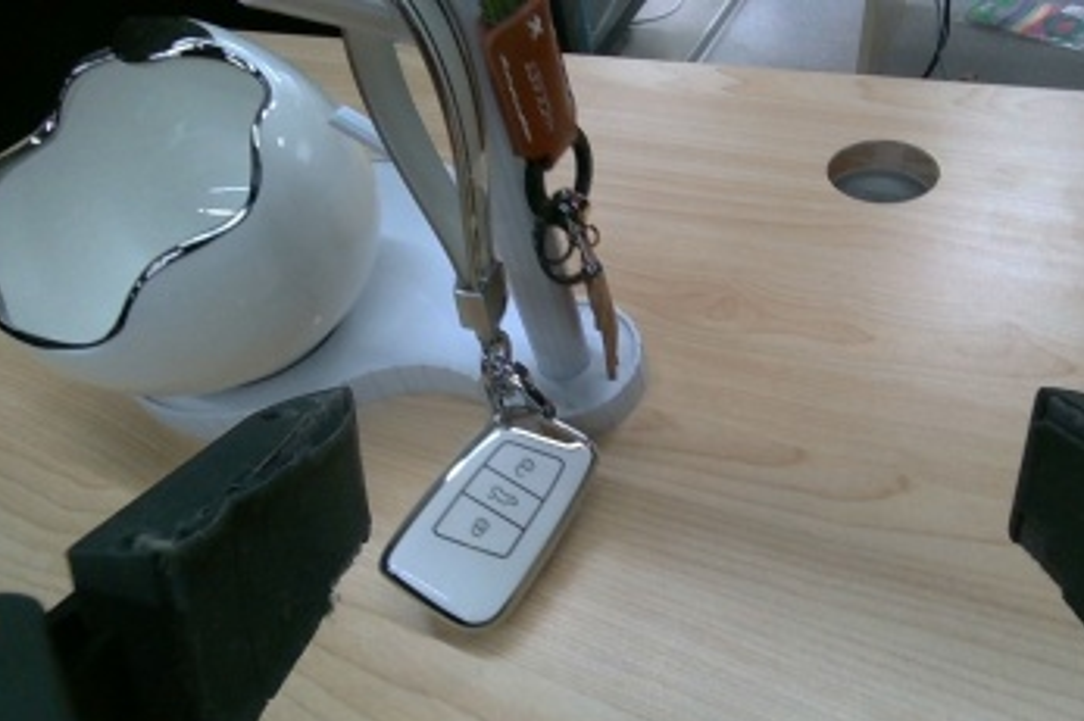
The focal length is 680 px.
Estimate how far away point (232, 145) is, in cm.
27.3
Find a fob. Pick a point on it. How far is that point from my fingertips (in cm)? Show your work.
Where the fingertips would meet: pixel (686, 413), depth ≈ 11.2 cm
Fob: pixel (470, 547), depth ≈ 19.5 cm
Ahead = object depth - fingertip depth = 19.5 - 11.2 = 8.3 cm
Right of the fingertips ≈ -5.5 cm
Down from the fingertips ≈ 4.3 cm
Distance = √(ahead² + right² + down²) = √(8.3² + (-5.5)² + 4.3²) = 10.8 cm
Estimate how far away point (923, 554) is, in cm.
20.0
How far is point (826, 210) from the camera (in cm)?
30.2
